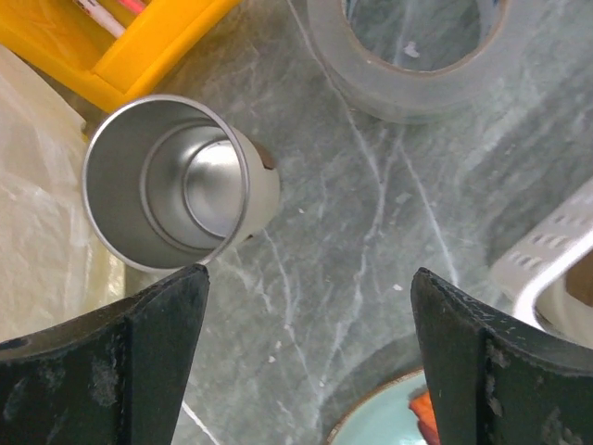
[request] Distance of the surface at (26, 332) relative to the surface at (465, 265)? Round it.
[reply] 22 centimeters
[request] Of the surface at (282, 381) and the surface at (26, 332), which sits deeper in the scene?
[reply] the surface at (282, 381)
[request] What's the distance to the surface at (238, 30) from the camera position? Round it.
[reply] 25 centimeters
[request] I want to know how far the surface at (127, 34) is from the camera. Round it.
[reply] 22 centimeters
[request] Is the surface at (572, 260) nearer than 7 centimeters to the camera or not?
[reply] no
[request] please estimate depth for the surface at (465, 265)
Round it.
[reply] 23 centimeters
